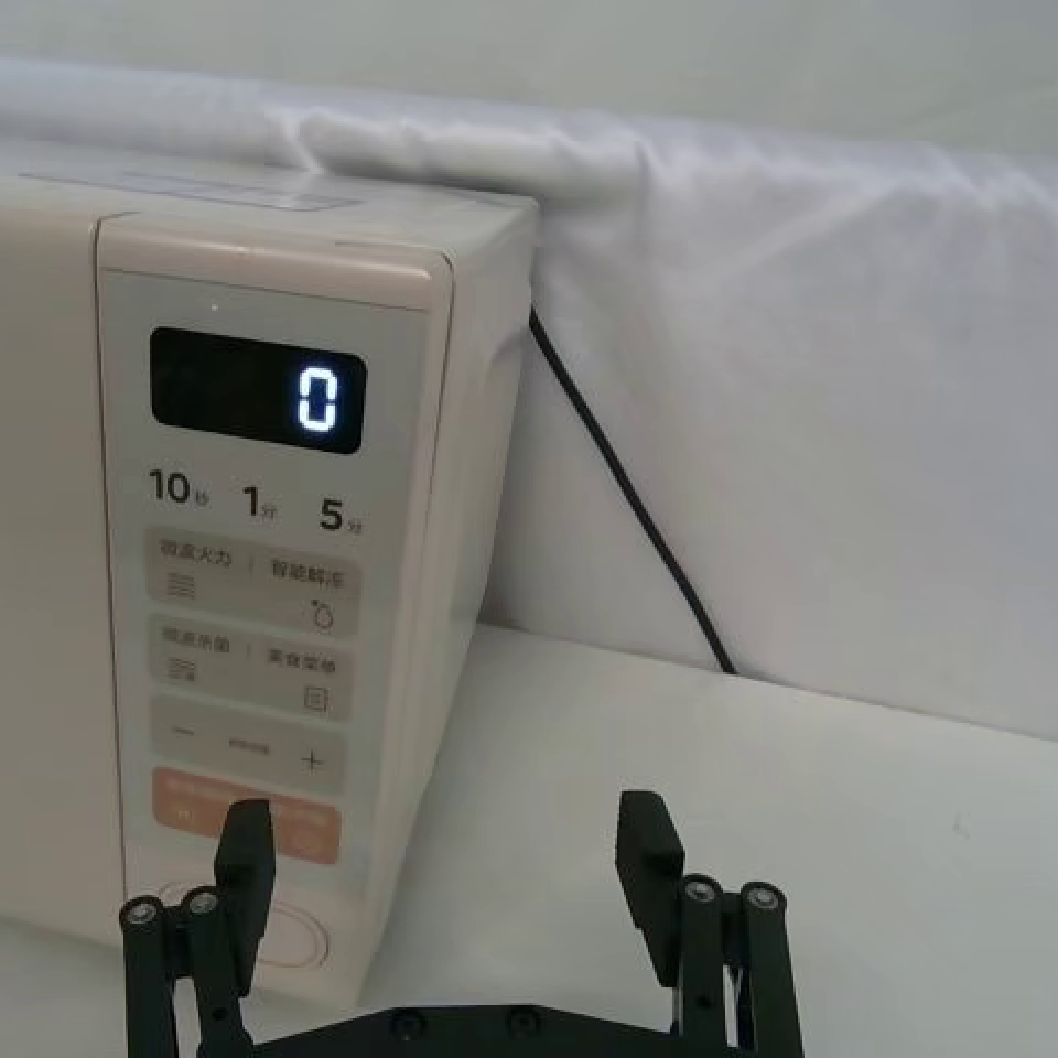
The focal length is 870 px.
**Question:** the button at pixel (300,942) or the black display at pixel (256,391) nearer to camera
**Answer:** The black display, by the look of it.

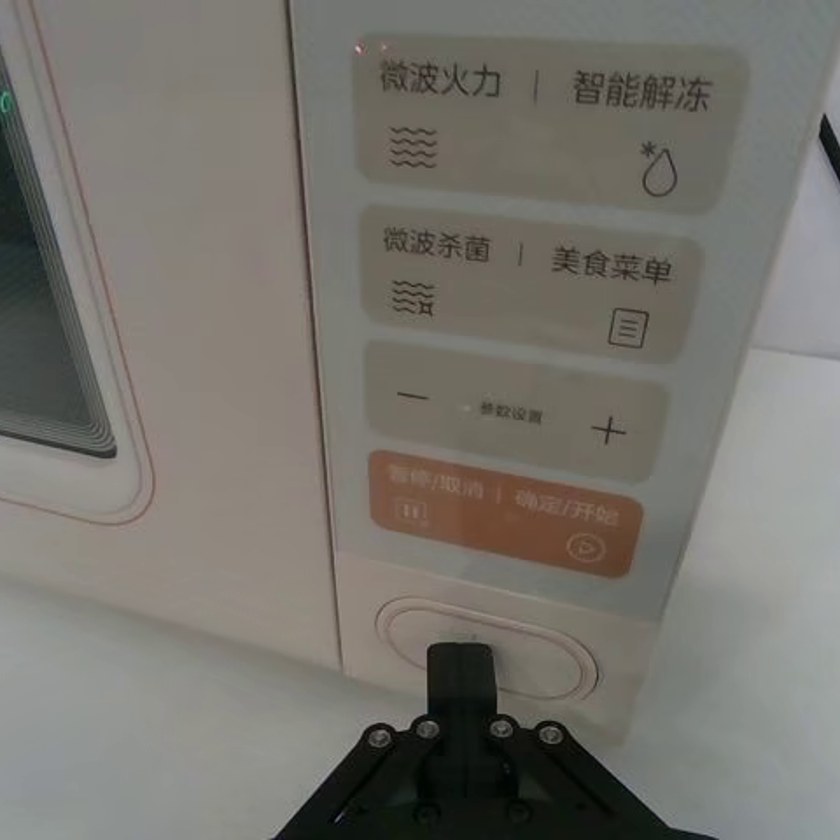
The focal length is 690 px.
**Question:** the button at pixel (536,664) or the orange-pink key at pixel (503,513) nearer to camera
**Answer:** The orange-pink key, by the look of it.

